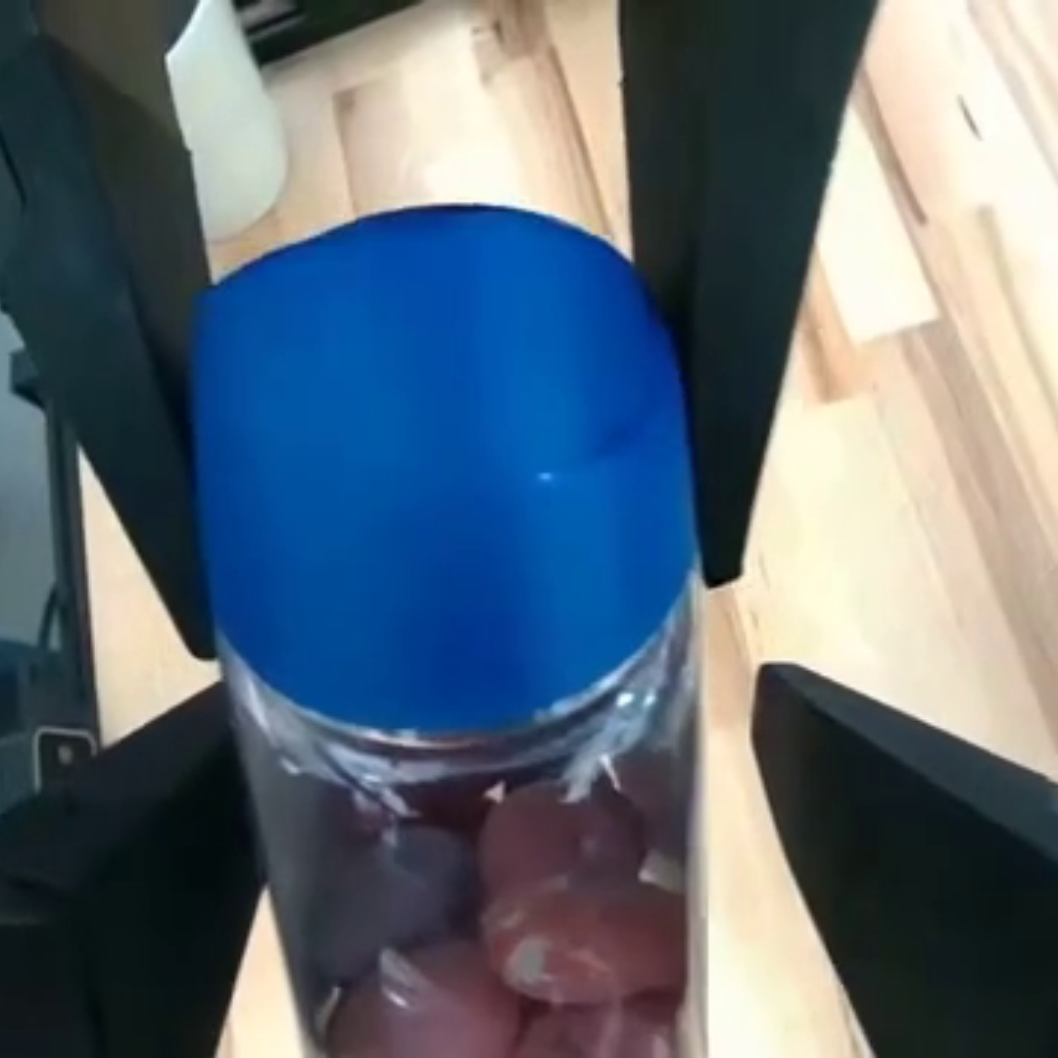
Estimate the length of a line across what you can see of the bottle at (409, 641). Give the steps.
Physical span: about 3.4 cm
Opposite edges: (221, 656), (695, 619)
Apparent span = sqrt((695 - 221)^2 + (656 - 619)^2) = 475 px
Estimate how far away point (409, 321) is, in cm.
6.2
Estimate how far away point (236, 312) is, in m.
0.067
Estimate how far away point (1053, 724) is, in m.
0.395
